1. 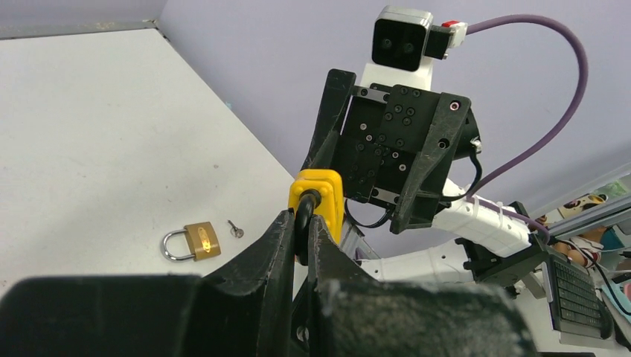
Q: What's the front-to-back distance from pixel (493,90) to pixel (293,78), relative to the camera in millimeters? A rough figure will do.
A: About 119 millimetres.
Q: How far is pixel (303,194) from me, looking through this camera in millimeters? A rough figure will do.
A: Maybe 170 millimetres.
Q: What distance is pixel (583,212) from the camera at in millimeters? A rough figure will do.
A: Maybe 666 millimetres.
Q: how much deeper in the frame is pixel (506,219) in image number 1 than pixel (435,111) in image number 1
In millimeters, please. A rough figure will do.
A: Approximately 212 millimetres.
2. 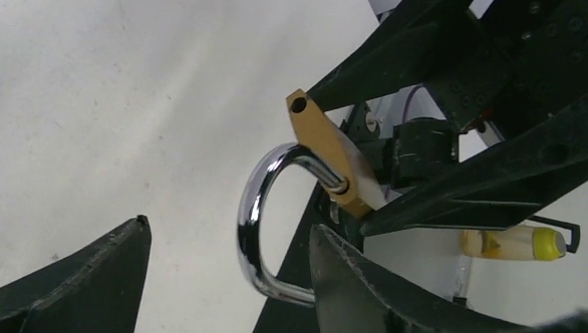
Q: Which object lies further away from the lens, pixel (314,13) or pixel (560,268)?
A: That's pixel (560,268).
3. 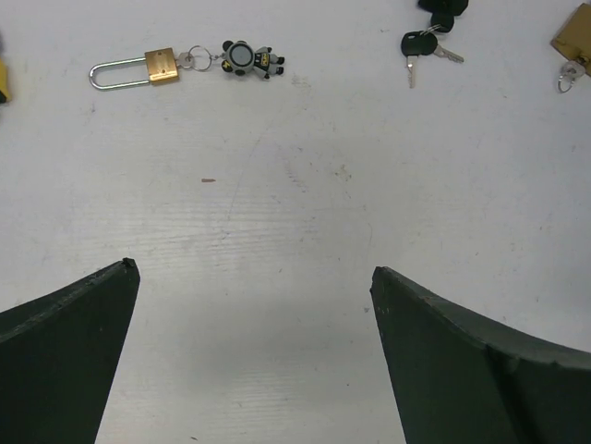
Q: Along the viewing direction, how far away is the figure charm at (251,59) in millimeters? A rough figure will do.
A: The camera is 363 millimetres from the figure charm at (251,59).
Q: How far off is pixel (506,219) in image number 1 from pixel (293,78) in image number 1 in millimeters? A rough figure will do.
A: About 575 millimetres.
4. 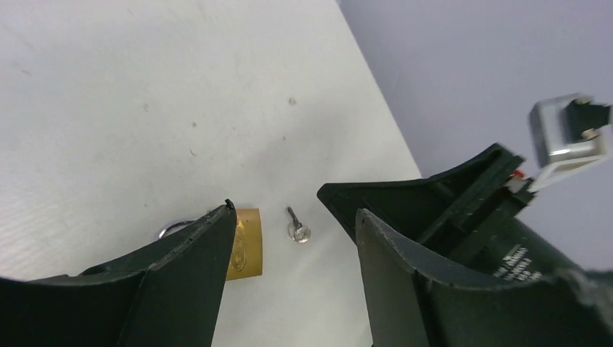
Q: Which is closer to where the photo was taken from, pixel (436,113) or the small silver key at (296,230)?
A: That would be the small silver key at (296,230).
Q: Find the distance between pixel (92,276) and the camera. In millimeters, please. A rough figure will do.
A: 69 millimetres, roughly.
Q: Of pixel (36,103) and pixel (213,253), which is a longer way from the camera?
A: Looks like pixel (36,103).
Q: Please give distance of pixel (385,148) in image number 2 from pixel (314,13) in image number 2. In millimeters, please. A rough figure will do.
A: My estimate is 198 millimetres.
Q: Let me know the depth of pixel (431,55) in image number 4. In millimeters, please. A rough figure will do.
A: 482 millimetres from the camera.
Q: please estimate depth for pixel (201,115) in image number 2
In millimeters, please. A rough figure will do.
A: The depth is 409 millimetres.
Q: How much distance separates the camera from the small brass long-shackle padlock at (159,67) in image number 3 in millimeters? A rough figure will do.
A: Maybe 357 millimetres.
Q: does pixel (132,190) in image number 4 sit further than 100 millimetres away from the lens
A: yes
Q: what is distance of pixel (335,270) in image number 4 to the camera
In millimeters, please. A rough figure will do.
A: Around 384 millimetres.
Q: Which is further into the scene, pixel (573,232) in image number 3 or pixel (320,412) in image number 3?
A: Pixel (573,232) in image number 3 lies farther out.
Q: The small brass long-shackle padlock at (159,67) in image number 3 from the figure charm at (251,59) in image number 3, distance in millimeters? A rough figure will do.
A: Roughly 85 millimetres.
